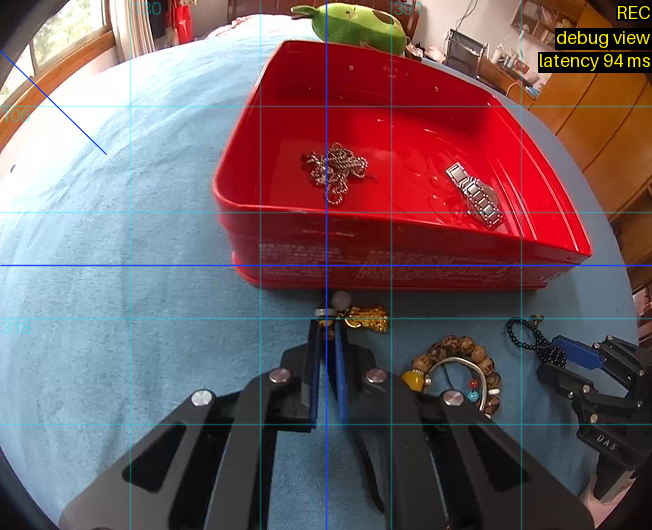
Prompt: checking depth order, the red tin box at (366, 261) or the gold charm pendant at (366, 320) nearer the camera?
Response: the red tin box

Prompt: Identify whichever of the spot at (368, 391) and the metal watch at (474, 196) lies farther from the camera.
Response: the metal watch at (474, 196)

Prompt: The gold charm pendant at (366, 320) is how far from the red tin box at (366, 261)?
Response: approximately 0.043 meters

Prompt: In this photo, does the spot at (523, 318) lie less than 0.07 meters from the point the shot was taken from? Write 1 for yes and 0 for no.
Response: 0

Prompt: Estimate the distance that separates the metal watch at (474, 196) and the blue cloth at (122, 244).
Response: approximately 0.268 meters

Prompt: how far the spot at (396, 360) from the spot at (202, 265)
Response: approximately 0.122 meters

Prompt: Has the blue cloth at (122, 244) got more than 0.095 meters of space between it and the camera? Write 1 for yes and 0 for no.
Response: 1

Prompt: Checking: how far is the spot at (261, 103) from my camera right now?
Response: approximately 0.123 meters

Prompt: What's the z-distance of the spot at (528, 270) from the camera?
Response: approximately 0.119 meters

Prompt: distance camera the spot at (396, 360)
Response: approximately 0.127 meters

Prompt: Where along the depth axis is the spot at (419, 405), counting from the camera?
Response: approximately 0.065 meters

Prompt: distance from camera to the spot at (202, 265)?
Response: approximately 0.131 meters

